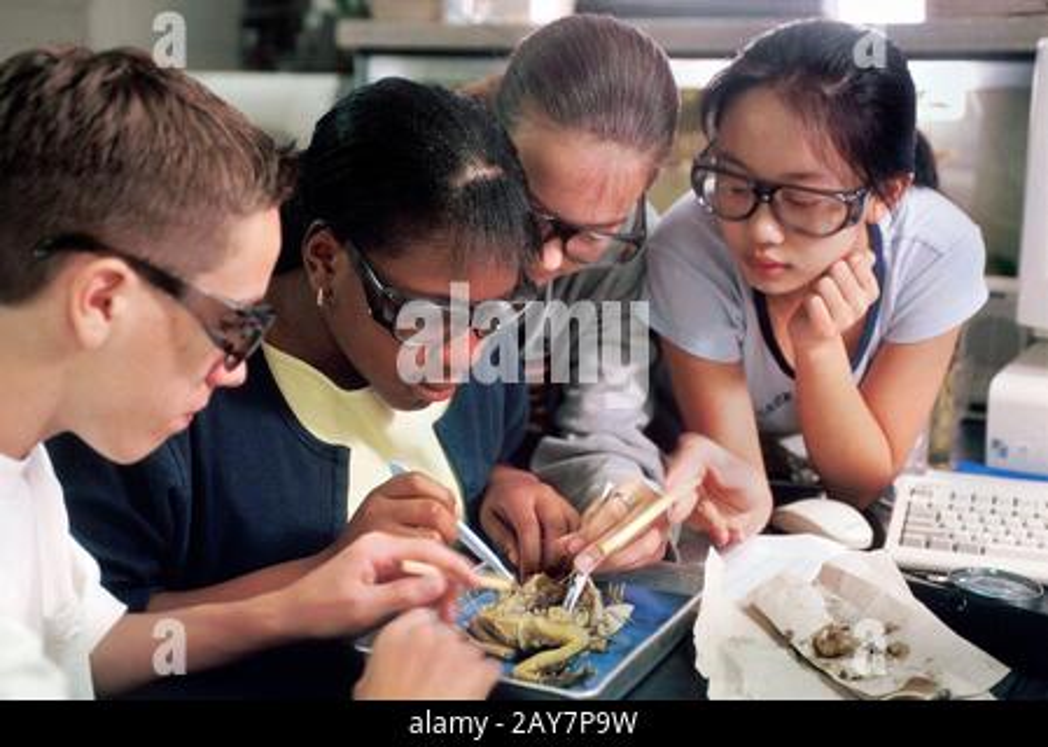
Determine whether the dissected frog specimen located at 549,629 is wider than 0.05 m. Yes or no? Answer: yes
